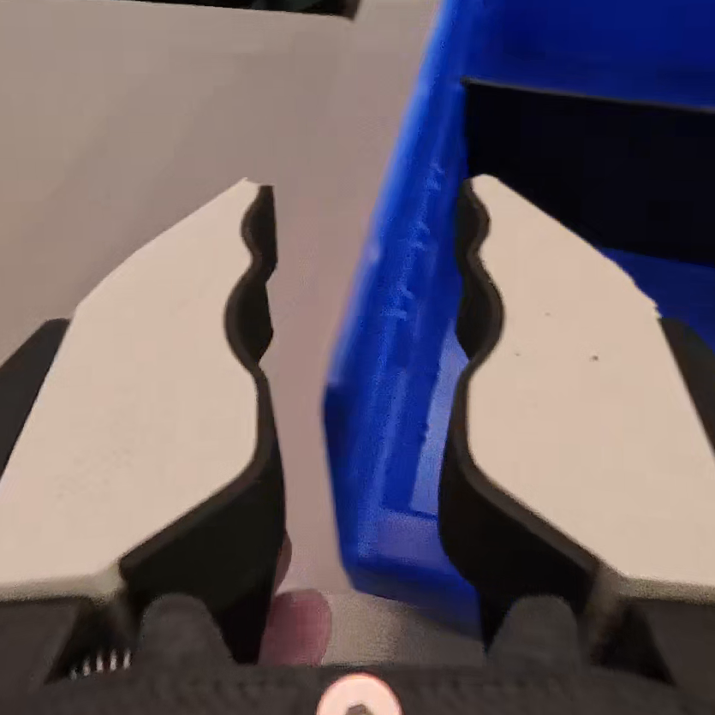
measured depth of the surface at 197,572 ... 7 cm.
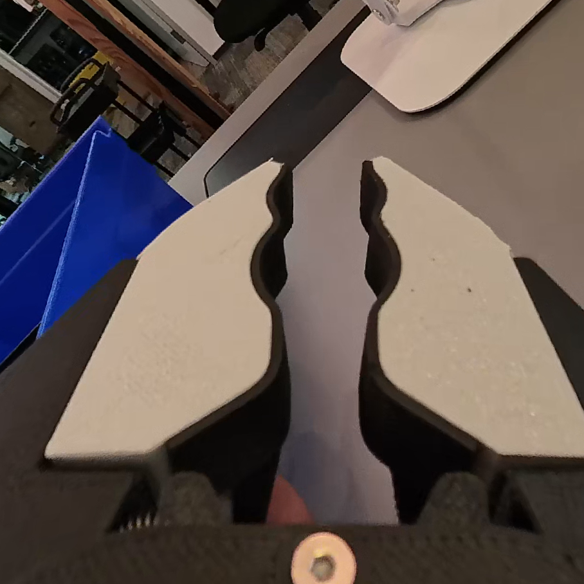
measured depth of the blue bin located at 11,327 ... 43 cm.
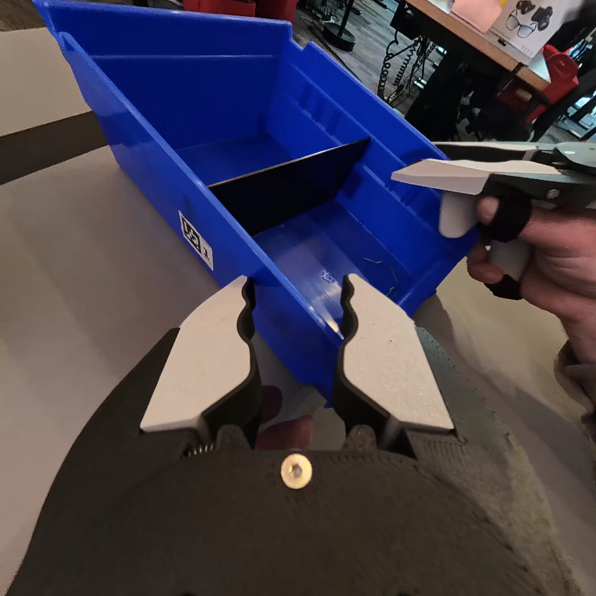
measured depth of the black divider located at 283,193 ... 22 cm.
